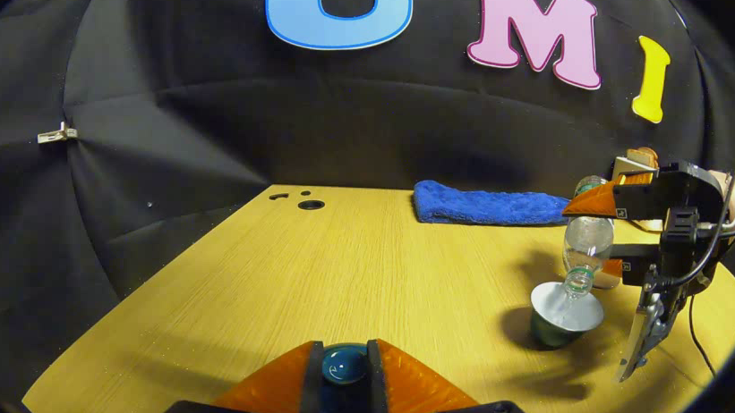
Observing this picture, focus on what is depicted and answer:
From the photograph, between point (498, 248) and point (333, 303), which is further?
point (498, 248)

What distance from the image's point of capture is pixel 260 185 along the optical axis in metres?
0.687

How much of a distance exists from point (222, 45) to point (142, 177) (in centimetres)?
40.3

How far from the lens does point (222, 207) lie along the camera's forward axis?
2.246ft

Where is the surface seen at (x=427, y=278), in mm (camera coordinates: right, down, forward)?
(77, 101, 344)

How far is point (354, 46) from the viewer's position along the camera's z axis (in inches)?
18.65

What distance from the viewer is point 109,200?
473 mm

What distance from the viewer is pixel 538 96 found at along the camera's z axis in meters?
0.505

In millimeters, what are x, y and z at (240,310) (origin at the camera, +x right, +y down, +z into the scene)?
(-130, 122, 256)

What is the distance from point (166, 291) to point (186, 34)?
61.7 centimetres

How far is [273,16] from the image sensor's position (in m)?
0.429

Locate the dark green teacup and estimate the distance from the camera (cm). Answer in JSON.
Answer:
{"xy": [564, 314], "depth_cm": 21.9}

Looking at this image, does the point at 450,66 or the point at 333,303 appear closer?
the point at 333,303

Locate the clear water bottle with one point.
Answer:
(585,244)

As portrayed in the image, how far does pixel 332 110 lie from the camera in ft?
1.855

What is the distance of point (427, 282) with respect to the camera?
33.7 centimetres

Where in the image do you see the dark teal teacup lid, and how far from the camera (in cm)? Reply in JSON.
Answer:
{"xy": [344, 365], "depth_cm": 11.5}

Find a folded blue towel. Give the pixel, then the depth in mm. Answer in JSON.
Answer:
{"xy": [486, 206], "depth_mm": 558}

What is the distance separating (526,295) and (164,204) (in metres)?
0.783

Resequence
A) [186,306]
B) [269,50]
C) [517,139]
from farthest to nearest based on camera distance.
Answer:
[517,139] > [269,50] > [186,306]

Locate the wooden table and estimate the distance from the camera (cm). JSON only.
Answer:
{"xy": [338, 280], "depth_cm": 33.4}

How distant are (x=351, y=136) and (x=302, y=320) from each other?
457mm
